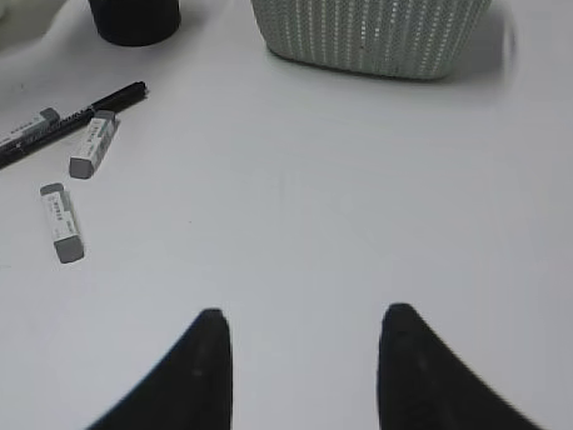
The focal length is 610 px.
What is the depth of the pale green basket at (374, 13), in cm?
47.3
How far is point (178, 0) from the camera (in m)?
0.54
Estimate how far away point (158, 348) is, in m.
0.36
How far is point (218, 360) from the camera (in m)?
0.10
